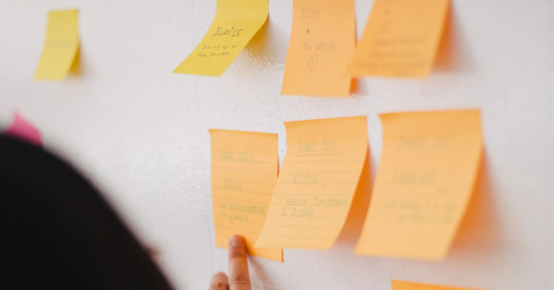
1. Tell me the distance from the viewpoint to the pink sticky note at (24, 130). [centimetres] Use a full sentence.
The pink sticky note at (24, 130) lies at roughly 66.5 cm from the camera.
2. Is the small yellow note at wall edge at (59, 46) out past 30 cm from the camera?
Yep.
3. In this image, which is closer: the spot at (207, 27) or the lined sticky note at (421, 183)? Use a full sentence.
For the spot at (207, 27) versus the lined sticky note at (421, 183), closer to the camera is the lined sticky note at (421, 183).
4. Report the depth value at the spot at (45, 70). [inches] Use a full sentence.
The spot at (45, 70) lies at roughly 24.0 in from the camera.
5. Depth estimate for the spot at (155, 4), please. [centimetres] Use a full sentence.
The range from the camera to the spot at (155, 4) is 53.1 cm.
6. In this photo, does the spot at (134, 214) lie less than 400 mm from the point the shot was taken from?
Nope.
